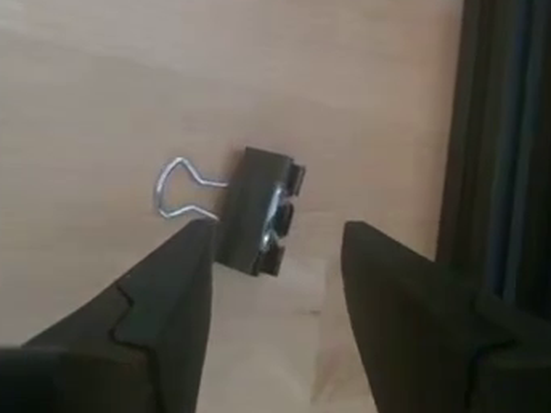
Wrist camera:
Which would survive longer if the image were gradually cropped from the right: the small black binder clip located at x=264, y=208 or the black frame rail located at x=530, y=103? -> the small black binder clip
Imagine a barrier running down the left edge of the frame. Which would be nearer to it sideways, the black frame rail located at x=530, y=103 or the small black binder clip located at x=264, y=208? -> the small black binder clip
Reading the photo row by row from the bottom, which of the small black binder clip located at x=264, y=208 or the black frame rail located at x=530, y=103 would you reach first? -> the small black binder clip
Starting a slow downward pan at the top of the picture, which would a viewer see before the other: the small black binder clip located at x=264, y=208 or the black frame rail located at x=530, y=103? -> the black frame rail
